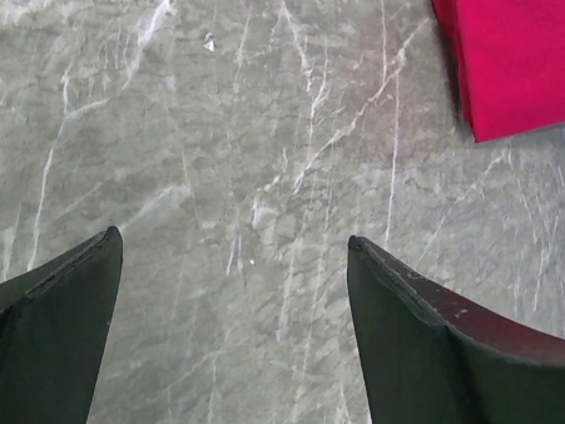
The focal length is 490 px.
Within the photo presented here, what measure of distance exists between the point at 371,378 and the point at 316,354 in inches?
10.26

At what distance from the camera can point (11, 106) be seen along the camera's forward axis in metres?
0.260

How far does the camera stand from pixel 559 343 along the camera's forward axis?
0.078 meters

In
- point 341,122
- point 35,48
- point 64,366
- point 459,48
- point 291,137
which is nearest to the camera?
point 64,366

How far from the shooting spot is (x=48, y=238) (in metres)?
0.264

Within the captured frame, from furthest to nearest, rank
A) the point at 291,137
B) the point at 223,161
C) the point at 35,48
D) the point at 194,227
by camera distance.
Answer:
the point at 291,137 → the point at 223,161 → the point at 194,227 → the point at 35,48

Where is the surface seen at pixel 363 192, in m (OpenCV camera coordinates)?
(0.071, -0.017, 0.435)

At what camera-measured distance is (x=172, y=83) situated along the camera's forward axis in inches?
12.83

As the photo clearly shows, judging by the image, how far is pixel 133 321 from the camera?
0.290 meters

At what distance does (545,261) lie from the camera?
63.8 centimetres

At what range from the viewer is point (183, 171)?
1.063 feet

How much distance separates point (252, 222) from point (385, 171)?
0.162 meters

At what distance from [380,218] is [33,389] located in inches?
14.92

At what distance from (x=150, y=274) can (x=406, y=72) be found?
0.341m

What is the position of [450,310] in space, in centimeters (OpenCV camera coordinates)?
(3.0, 1.8, 9.2)

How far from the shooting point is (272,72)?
385 mm

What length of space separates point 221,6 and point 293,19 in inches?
2.90

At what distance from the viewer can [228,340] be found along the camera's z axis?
1.085 feet

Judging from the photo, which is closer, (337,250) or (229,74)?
(229,74)

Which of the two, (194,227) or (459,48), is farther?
(459,48)

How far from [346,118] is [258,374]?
0.226 metres

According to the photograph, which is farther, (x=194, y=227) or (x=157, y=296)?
(x=194, y=227)

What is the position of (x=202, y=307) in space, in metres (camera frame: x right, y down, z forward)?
(-0.053, 0.062, 0.321)
